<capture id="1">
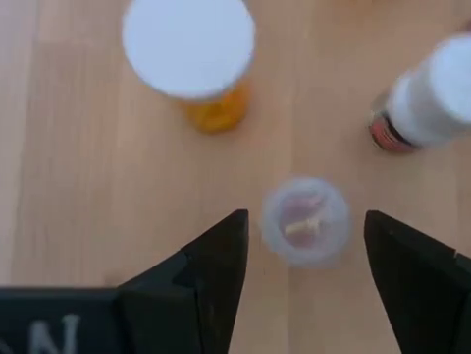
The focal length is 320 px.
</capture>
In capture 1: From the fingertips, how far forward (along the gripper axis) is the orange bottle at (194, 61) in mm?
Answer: 16 millimetres.
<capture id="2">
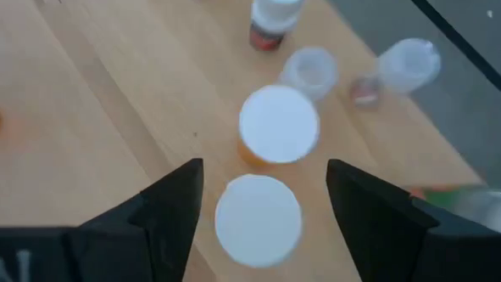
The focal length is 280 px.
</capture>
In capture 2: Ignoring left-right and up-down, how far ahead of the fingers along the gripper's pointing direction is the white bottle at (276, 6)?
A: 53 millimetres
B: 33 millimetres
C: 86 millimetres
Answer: C
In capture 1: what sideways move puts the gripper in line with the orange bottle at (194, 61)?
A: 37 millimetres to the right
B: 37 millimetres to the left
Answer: B
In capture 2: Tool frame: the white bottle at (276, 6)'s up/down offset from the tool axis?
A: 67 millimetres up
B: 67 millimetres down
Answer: A
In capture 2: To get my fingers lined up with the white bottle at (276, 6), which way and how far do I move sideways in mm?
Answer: 11 millimetres to the right.
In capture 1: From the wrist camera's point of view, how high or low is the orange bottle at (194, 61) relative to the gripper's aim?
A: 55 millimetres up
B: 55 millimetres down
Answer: A
